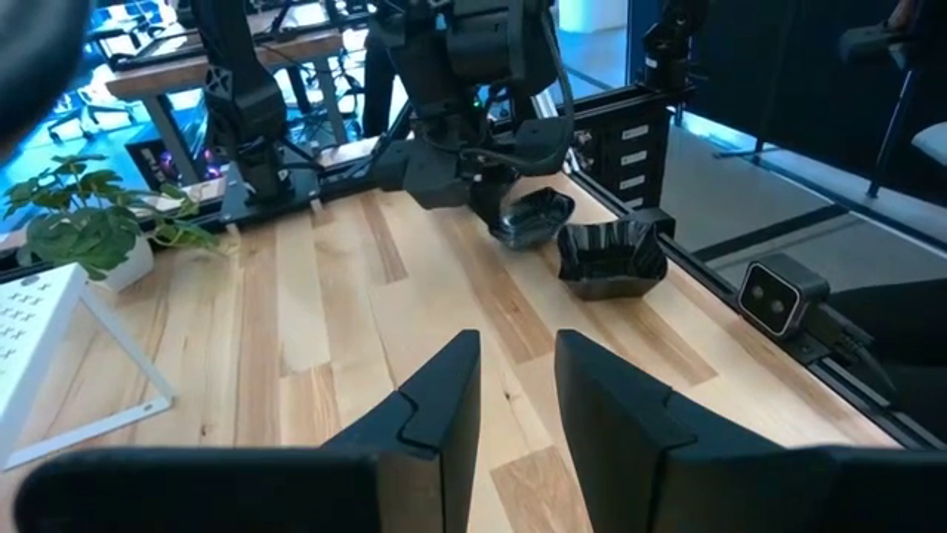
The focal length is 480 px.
The distance from the fingertips to the rounded dish at x=531, y=216 is 389 millimeters.
